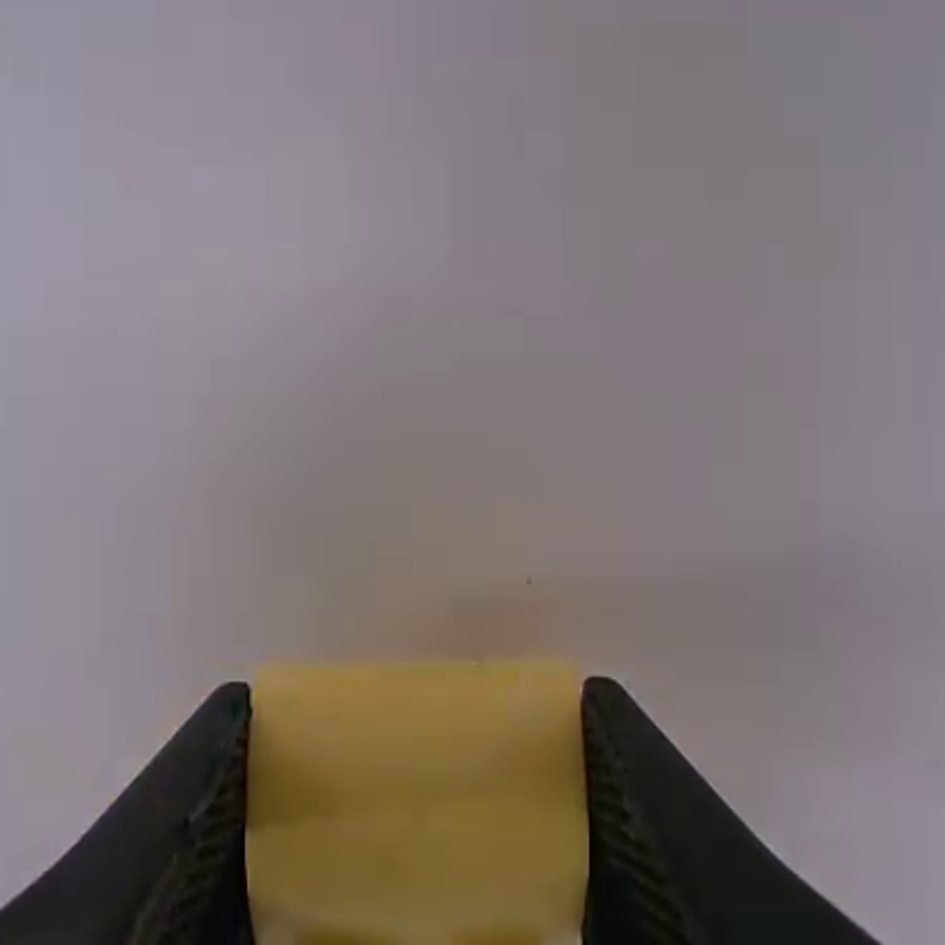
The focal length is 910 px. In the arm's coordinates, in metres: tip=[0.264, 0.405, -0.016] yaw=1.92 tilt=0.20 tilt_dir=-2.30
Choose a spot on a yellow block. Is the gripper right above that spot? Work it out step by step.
Yellow block: pixel (414, 809)
Going straight down, the gripper lands at: (423, 733)
Error right in the image ≈ 0.000 m
Error up in the image ≈ 0.001 m
Image right, in the arm's axes = (cos(yaw), sin(yaw)) = (cos(1.92), sin(1.92)) = (-0.342, 0.940)
Image up, in the arm's axes = (-sin(yaw), cos(yaw)) = (-0.940, -0.342)
Move = error right × image right + error up × image up = 0.000 × (-0.342, 0.940) + 0.001 × (-0.940, -0.342) = (-0.001, 0.000) m
Goal = tip + move = (0.264, 0.405) + (-0.001, 0.000) = (0.263, 0.405) m
Length of the move = √((-0.001)² + 0.000²) = 0.001 m
Lined up (within 0.02 m)? 0.001 < 0.02, so yes
